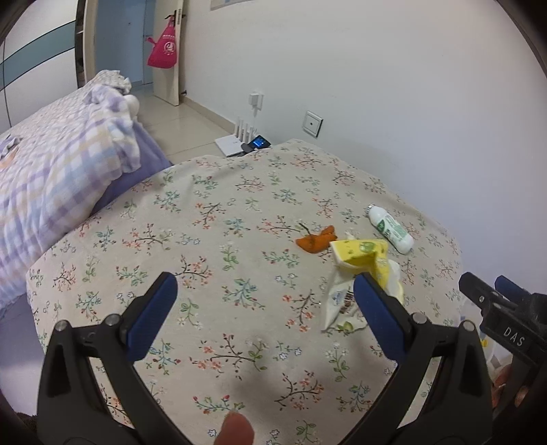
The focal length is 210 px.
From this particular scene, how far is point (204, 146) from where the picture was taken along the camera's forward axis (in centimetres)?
119.0

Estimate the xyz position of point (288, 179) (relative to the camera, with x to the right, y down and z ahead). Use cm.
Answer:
(4.9, -7.3, 42.7)

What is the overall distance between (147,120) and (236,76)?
0.93 metres

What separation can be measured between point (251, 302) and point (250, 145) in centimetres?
87.4

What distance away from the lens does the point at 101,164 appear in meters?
0.23

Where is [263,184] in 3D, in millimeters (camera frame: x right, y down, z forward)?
(-3, -60, 406)

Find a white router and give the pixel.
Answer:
(236, 140)

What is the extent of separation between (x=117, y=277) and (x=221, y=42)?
4.739 ft

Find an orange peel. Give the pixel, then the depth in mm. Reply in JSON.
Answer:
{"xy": [316, 241], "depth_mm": 306}

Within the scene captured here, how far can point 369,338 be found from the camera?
0.21m

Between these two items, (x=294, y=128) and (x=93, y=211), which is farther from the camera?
(x=294, y=128)

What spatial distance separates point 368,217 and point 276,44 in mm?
883

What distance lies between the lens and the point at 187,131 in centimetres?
133.5

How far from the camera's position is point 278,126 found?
3.134ft

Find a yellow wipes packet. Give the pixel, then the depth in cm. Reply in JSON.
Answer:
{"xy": [366, 257], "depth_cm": 19.1}

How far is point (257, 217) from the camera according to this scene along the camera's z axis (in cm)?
34.2

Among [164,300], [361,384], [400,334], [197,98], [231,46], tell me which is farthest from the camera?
[197,98]

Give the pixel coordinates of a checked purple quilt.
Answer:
(58, 164)

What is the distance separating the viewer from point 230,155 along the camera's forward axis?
107.4 centimetres

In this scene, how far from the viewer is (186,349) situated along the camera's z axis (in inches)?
7.30

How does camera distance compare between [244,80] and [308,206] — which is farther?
[244,80]
